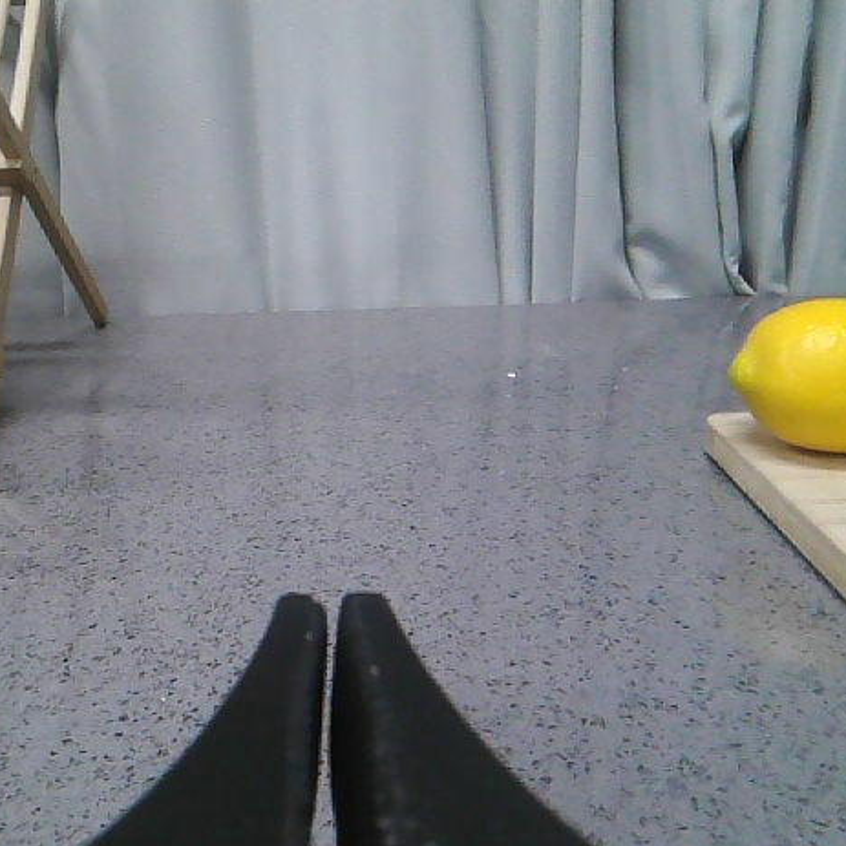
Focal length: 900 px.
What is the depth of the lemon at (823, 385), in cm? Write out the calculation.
Real size ≈ 6.3 cm
Endpoints: (823, 298), (823, 450)
Size in pixels = 450 − 298 = 152 px
Distance from the camera = focal length × real size / size in pixels = 900 × 6.3 / 152 = 37.3 cm
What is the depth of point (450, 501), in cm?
40.2
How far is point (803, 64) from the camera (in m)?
0.686
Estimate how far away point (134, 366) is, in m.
0.635
